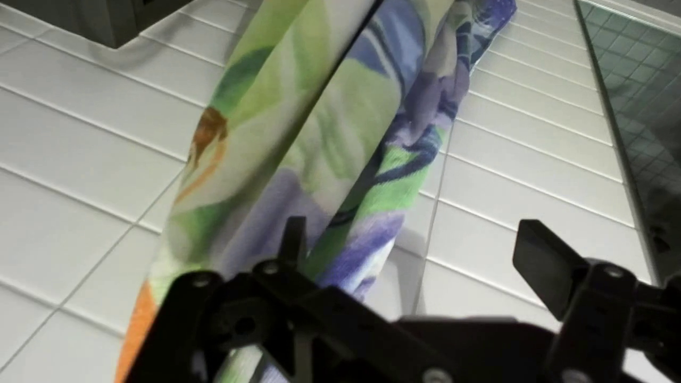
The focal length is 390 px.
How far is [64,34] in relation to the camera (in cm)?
41.6

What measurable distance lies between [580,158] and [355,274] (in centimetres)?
40.5

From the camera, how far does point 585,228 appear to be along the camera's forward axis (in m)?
0.407

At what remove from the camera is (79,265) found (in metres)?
0.271

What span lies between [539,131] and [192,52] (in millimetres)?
438

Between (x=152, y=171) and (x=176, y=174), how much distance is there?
19 millimetres

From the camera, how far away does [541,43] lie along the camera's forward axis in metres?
0.692

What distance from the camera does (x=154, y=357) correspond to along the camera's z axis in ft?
0.263

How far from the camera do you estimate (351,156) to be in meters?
0.229

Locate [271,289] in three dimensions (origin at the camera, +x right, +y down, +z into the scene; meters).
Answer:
(-0.019, 0.026, 0.105)

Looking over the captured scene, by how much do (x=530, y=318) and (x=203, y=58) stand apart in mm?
420

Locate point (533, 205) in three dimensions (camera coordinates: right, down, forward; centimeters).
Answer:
(20.3, 1.4, 41.2)

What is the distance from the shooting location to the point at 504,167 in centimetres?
44.1

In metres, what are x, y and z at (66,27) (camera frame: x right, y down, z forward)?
(-0.293, -0.176, 0.417)

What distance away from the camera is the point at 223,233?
20.1 cm

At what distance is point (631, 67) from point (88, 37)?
3.828ft

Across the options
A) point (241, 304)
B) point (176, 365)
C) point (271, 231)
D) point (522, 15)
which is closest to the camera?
point (176, 365)

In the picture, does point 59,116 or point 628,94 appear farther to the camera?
point 628,94

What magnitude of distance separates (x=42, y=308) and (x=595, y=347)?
0.977 feet

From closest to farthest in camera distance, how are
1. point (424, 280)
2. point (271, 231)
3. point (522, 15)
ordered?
point (271, 231) < point (424, 280) < point (522, 15)

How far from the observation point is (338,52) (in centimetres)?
24.9

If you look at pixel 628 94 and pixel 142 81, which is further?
pixel 628 94

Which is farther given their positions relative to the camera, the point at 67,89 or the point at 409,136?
the point at 67,89
